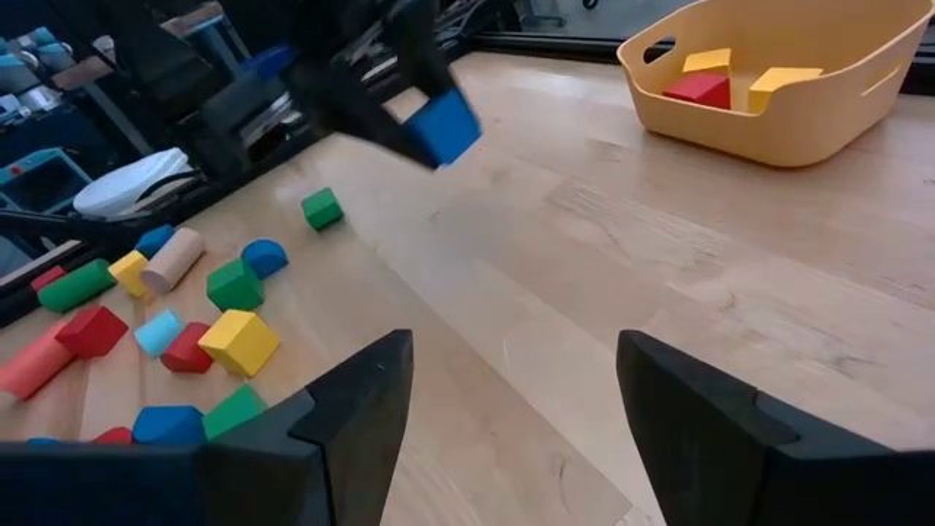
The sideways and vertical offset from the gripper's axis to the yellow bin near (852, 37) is 21.9 centimetres right and 8.4 centimetres up.
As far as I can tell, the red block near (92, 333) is 38.2 centimetres from the camera.
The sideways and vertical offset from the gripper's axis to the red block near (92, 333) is 31.7 centimetres left and 13.1 centimetres down.
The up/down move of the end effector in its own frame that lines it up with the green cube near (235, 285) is 8.1 centimetres down.
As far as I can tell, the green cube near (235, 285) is 34.8 centimetres from the camera.
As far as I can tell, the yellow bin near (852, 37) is 28.4 centimetres from the camera.
